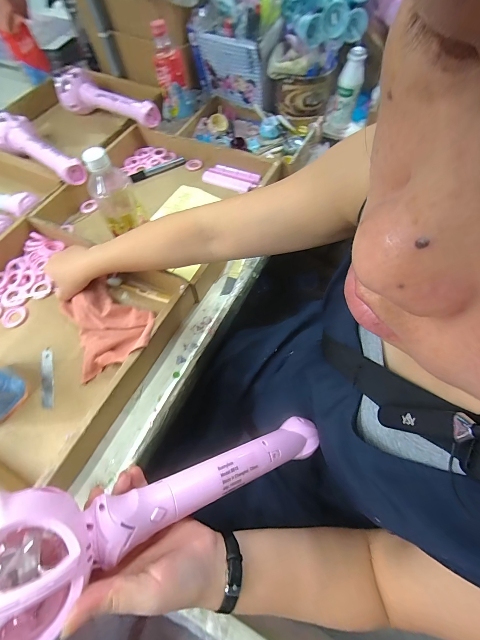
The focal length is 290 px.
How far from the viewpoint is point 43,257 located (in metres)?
0.536

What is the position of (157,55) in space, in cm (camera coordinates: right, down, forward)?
(-17.0, -54.8, 59.7)

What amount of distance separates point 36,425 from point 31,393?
0.172 feet

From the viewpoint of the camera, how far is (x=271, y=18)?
58.5 cm

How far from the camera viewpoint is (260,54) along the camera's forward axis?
2.018ft

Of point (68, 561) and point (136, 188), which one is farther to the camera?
point (136, 188)

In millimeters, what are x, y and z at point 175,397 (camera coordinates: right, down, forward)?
(-95, 115, 426)

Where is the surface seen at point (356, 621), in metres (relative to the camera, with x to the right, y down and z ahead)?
(0.105, 0.273, 0.261)

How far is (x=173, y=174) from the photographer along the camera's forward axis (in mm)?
676

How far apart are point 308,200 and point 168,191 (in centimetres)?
49.3

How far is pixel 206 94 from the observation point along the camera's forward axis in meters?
0.747

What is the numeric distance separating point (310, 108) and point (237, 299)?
515mm

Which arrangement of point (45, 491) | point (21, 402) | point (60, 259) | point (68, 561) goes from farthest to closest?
point (60, 259)
point (21, 402)
point (45, 491)
point (68, 561)

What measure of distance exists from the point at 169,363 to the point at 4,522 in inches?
10.73

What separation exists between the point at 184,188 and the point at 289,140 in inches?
10.94

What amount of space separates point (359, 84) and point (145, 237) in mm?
624

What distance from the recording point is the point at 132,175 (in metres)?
0.652

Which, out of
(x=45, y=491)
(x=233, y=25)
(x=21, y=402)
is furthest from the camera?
(x=233, y=25)

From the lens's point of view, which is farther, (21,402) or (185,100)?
(185,100)

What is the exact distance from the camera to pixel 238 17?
60.7cm

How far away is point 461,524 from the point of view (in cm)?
17.0

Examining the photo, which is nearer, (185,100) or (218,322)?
(218,322)

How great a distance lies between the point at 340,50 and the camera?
64.2cm
